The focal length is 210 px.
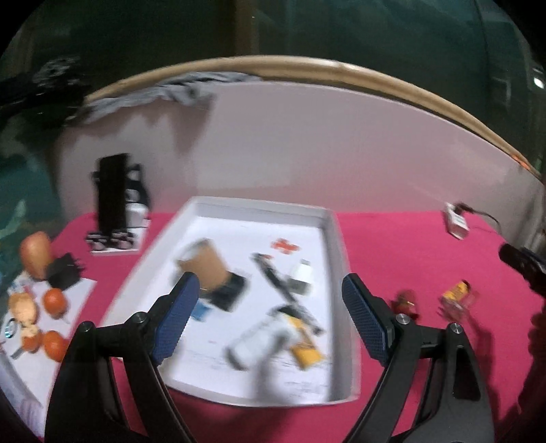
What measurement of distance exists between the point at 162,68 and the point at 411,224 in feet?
2.000

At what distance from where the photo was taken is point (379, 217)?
41.7 centimetres

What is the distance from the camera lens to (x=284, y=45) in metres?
0.390

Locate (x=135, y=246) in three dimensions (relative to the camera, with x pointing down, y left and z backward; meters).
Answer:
(0.038, 0.223, -0.298)

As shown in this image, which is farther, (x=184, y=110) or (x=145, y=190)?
(x=145, y=190)

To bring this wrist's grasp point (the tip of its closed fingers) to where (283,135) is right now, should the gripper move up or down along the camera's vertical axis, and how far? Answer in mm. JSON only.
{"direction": "up", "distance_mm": 188}

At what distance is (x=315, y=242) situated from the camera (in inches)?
13.58

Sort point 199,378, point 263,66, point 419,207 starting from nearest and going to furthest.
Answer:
point 199,378 < point 263,66 < point 419,207

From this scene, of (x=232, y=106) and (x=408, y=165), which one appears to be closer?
(x=232, y=106)

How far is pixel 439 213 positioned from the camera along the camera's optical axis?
43.8cm

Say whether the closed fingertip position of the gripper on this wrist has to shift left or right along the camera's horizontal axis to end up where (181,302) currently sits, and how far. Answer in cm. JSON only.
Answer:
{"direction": "left", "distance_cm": 4.1}

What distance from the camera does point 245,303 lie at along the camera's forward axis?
24.2 centimetres

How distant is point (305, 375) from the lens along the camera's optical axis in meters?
0.167

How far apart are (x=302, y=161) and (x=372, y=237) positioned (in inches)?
7.51

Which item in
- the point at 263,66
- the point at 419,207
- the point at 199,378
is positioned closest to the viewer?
the point at 199,378

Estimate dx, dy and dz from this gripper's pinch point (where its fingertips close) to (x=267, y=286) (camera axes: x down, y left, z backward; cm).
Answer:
(4.7, 0.3, -13.5)

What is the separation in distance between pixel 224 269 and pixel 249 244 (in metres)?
0.094

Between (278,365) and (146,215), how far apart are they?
0.376m

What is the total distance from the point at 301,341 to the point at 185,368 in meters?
0.123

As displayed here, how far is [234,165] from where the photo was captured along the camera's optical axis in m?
0.365

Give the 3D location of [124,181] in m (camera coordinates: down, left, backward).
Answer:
(-0.072, 0.251, -0.293)

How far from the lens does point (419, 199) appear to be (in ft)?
1.401

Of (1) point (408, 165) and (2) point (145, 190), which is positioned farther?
(1) point (408, 165)

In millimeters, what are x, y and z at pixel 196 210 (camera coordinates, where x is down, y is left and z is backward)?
(-25, 140, -385)

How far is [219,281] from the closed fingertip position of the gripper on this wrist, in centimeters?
12.3

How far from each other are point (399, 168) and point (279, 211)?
0.280 m

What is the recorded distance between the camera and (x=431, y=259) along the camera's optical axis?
0.300m
